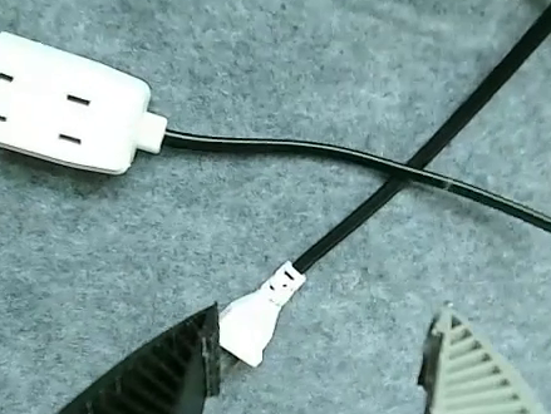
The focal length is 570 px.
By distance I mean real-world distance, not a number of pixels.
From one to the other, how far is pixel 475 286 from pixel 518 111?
0.205 feet

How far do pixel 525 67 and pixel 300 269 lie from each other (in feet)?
0.308

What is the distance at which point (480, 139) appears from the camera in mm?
186

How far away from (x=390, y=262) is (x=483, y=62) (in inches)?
2.79

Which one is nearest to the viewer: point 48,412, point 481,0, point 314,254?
point 481,0

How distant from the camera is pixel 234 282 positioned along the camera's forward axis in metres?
0.202

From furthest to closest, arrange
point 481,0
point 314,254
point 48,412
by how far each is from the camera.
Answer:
point 48,412
point 314,254
point 481,0

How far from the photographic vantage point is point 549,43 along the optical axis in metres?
0.176

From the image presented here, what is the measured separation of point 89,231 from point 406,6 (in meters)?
0.124

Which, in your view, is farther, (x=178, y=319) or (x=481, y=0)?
(x=178, y=319)

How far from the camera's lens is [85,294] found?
0.202 m

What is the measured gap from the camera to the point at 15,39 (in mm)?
159

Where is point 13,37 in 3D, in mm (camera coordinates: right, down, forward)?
(-74, -48, 161)

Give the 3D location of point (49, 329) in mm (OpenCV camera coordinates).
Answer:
(-85, 46, 207)

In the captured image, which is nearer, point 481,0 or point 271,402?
point 481,0

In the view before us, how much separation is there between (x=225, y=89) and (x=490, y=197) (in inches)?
3.53

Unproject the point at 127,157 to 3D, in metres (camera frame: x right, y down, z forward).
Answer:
(-0.044, -0.015, 0.169)

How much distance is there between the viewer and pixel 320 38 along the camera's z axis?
175 mm

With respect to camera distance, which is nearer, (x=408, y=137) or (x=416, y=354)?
(x=408, y=137)

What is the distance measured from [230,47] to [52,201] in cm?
7.9

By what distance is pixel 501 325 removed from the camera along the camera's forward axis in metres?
0.212

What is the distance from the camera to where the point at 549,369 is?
0.220 m

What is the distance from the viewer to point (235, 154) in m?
0.186
